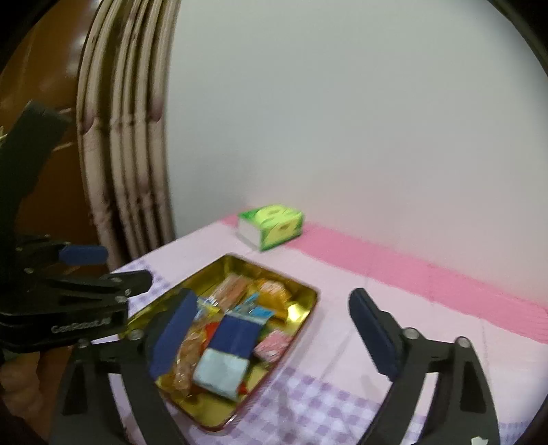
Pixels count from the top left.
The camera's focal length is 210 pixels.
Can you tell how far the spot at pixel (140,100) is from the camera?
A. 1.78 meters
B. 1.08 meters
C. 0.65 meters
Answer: C
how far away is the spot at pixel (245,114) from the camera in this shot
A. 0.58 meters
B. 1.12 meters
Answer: A
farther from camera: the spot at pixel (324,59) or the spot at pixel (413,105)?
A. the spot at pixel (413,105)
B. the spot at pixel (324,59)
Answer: B
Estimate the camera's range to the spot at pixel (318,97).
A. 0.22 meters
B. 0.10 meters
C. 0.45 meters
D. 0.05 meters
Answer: C
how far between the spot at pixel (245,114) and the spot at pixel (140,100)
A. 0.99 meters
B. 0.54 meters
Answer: B
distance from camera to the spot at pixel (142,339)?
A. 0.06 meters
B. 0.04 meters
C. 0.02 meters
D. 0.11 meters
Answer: A
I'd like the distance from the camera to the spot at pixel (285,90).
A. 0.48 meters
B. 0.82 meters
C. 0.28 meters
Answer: A
